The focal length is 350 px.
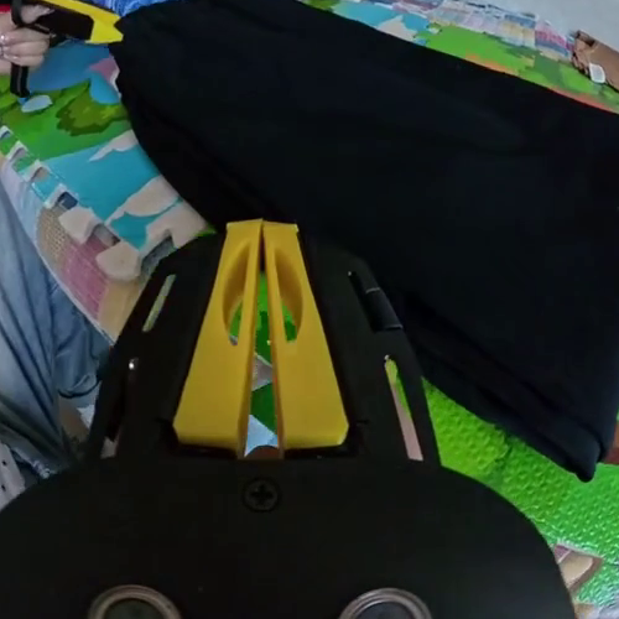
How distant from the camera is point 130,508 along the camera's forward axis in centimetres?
4.8

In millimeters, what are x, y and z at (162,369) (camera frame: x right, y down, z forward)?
(-31, 14, 70)

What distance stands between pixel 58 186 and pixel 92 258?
109mm

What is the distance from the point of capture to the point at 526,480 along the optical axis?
0.185 metres

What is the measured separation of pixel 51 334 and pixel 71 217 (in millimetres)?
351

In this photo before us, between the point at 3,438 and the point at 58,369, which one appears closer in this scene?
the point at 3,438

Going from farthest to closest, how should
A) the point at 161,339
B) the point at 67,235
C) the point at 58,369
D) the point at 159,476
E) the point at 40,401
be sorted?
the point at 58,369, the point at 40,401, the point at 67,235, the point at 161,339, the point at 159,476

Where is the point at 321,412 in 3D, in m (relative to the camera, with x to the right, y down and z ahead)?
(0.003, 0.021, 0.070)

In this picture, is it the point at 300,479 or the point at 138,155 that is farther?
the point at 138,155

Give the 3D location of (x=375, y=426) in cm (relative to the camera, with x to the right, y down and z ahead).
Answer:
(1.3, 2.3, 6.8)

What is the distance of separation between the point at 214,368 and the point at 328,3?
86.1cm

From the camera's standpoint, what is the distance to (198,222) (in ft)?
0.883

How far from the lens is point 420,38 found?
18.96 inches

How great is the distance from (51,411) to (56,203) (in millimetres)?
360

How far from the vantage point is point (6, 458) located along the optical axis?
1.013ft

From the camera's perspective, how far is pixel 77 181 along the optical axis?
0.984ft

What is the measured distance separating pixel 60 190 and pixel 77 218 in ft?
0.205

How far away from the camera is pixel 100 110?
0.362 meters

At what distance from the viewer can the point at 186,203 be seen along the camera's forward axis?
279mm

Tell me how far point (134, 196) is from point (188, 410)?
11.33 inches

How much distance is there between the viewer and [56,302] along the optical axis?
21.37 inches

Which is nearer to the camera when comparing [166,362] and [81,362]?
[166,362]

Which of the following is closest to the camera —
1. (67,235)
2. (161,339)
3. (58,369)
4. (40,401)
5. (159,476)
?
(159,476)
